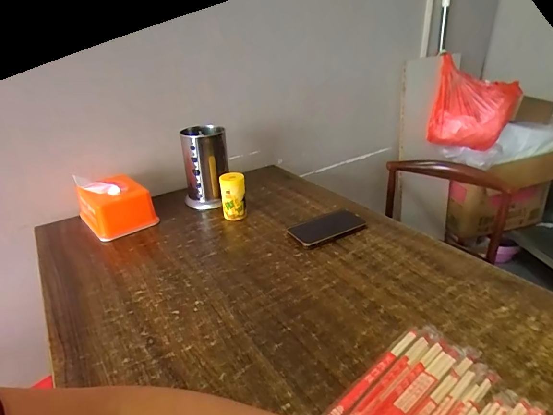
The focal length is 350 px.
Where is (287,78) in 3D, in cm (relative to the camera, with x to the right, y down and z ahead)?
(2.7, -32.3, 87.8)

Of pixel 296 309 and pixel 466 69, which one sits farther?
pixel 466 69

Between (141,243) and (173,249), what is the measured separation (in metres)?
0.063

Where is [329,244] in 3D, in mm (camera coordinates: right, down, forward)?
(91, 64, 611)

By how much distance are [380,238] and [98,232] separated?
51.1 centimetres

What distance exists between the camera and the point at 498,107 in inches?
45.91

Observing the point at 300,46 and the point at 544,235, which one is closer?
the point at 300,46

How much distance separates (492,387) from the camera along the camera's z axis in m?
0.355

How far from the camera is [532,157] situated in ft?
4.347

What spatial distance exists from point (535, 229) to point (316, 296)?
1498 millimetres

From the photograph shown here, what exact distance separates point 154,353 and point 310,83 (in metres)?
0.811

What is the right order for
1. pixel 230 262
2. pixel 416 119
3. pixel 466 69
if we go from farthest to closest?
pixel 466 69 > pixel 416 119 > pixel 230 262

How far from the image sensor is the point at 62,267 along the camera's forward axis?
581 mm

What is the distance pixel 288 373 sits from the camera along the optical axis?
389mm

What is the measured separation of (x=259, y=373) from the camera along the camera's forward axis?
0.390m

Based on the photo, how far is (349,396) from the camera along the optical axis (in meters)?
0.357

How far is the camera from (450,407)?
0.337 metres

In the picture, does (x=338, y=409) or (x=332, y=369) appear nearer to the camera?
(x=338, y=409)

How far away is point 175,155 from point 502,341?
870 millimetres

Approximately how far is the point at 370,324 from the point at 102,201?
515mm

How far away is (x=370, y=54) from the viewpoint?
1.085 m

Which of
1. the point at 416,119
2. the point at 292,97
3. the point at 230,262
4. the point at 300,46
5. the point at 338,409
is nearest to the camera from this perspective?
the point at 338,409

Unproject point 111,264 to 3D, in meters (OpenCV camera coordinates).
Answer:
(-0.266, 0.092, 0.567)
